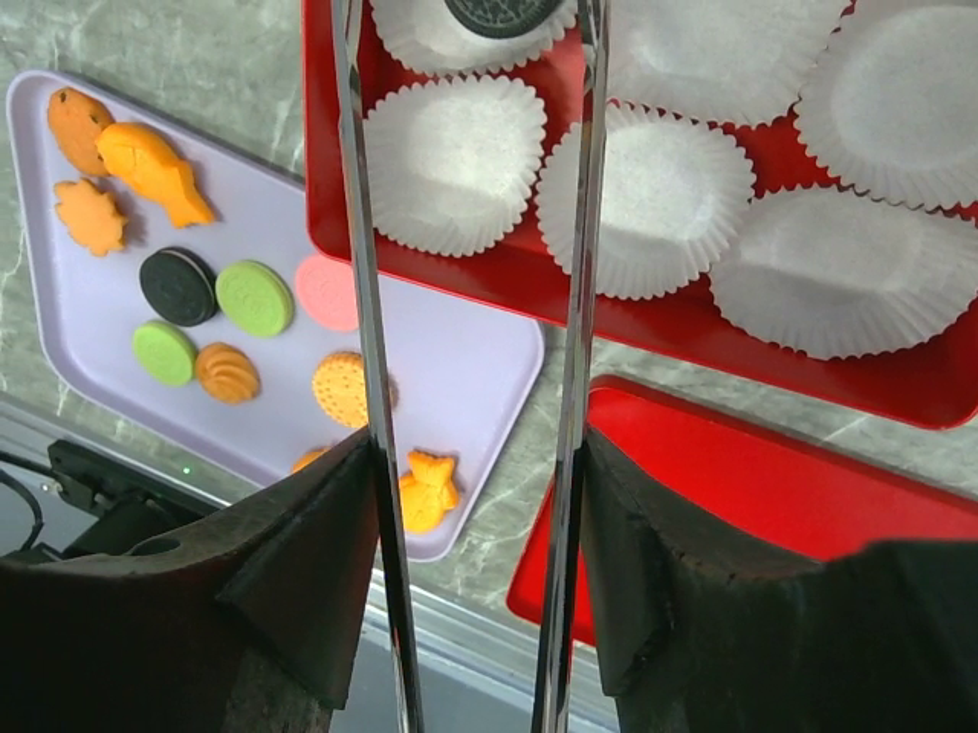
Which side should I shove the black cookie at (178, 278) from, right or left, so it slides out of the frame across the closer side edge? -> Right.
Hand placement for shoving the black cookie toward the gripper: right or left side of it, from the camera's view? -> Left.
